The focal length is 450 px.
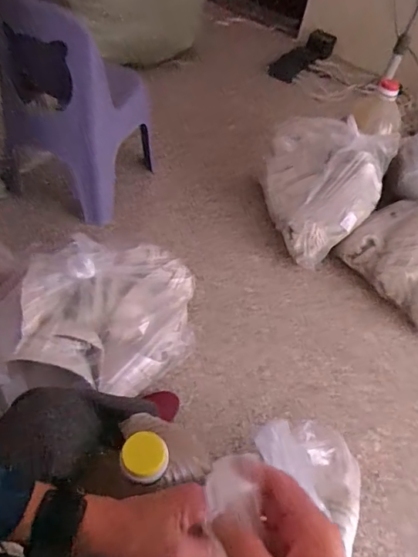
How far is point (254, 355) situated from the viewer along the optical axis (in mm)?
1154

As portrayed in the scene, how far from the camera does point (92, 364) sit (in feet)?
2.72

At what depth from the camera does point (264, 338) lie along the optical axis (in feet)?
3.92

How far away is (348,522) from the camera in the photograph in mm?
771

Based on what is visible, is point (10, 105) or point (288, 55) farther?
point (288, 55)

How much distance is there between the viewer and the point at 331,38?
206.3cm

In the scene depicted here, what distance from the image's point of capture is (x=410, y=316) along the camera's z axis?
1298mm

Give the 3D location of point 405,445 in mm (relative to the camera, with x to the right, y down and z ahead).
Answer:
(465, 397, 1048)

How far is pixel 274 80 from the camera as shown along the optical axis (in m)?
2.04

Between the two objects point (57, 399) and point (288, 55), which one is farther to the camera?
point (288, 55)

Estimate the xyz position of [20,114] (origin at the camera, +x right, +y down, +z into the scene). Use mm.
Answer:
(-527, -457, 1265)

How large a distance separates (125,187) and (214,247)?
405mm

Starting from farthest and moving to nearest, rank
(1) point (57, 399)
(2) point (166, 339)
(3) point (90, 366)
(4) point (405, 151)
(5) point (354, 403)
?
(4) point (405, 151) > (5) point (354, 403) > (2) point (166, 339) > (3) point (90, 366) > (1) point (57, 399)

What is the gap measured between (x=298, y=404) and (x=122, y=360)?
46.9 centimetres

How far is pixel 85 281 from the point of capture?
893 millimetres

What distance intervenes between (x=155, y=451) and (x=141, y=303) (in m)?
0.41

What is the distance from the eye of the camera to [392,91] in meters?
1.38

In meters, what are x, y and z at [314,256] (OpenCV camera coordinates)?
(0.314, -0.066, 1.341)

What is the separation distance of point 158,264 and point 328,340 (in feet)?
1.77

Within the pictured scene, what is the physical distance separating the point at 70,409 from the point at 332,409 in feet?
2.34

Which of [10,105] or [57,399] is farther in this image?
[10,105]

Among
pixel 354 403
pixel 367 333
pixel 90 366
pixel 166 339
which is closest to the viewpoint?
pixel 90 366

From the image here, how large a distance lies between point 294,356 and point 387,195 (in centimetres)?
64.2
